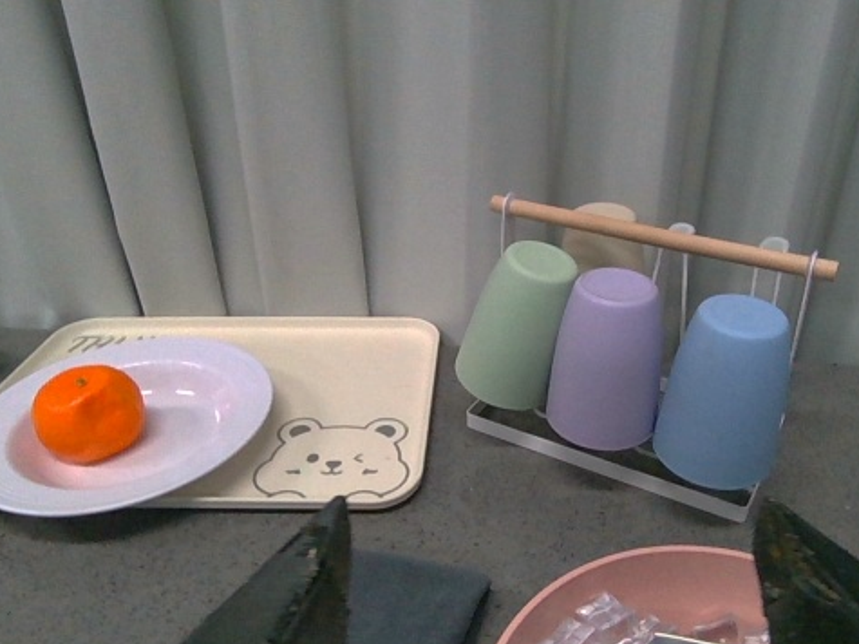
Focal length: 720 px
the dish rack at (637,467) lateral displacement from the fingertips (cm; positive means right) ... 10.7
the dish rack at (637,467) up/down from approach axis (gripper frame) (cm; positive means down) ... 26.8
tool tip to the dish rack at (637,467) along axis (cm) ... 34.3
